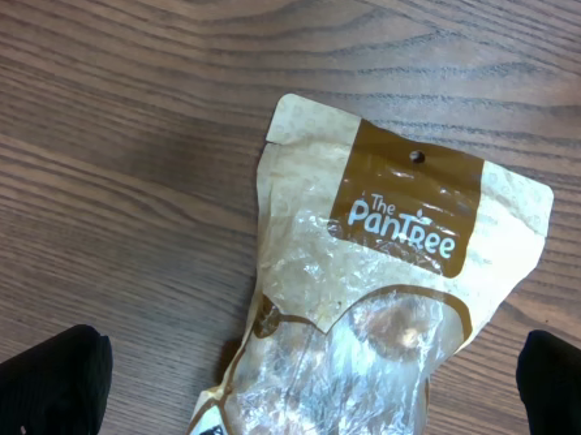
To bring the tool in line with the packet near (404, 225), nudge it right.
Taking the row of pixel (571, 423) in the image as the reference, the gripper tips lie above it.
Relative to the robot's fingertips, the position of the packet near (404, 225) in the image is higher.
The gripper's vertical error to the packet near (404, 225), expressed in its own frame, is 3 cm down.
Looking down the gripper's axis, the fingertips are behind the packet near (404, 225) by 11 cm.
